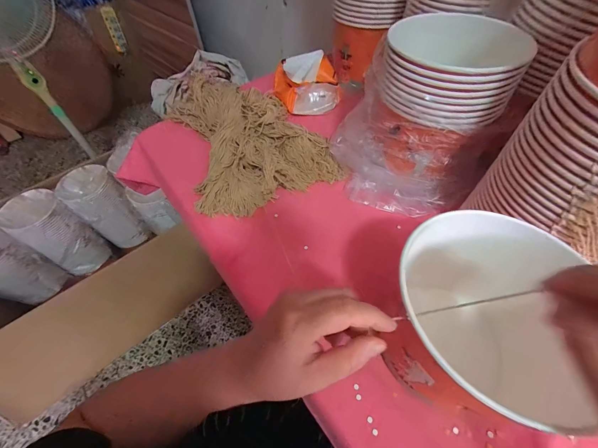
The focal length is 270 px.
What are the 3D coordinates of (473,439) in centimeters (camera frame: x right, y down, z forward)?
(16.8, 20.7, 26.2)

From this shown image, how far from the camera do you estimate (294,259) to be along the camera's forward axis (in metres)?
0.386

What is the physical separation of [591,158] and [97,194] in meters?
1.157

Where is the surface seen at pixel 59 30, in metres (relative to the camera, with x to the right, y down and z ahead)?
(-1.205, -0.975, 1.371)

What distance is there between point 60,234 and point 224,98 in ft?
2.633

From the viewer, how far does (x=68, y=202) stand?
34.53 inches

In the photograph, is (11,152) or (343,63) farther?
(11,152)

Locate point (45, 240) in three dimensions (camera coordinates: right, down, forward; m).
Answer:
(-0.820, 0.053, 0.879)

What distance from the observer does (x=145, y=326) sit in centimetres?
68.6

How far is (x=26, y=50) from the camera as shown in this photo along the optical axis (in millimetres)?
976

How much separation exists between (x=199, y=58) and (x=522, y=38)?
1.070 meters

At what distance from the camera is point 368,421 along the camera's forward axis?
10.78 inches

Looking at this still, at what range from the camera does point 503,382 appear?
283 millimetres

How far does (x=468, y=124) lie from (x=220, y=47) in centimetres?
136.7

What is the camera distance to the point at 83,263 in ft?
3.338

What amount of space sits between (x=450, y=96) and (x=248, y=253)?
0.319 metres

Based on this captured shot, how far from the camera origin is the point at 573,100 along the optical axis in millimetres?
218

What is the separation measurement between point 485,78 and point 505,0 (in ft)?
0.557

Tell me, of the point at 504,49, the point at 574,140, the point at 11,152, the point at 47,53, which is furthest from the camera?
the point at 11,152

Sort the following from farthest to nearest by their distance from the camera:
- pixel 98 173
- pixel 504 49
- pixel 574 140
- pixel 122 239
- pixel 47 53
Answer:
1. pixel 47 53
2. pixel 122 239
3. pixel 98 173
4. pixel 504 49
5. pixel 574 140

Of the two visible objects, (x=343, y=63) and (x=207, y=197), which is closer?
(x=207, y=197)

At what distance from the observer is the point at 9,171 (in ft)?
5.693

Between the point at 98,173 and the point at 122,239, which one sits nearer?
the point at 98,173
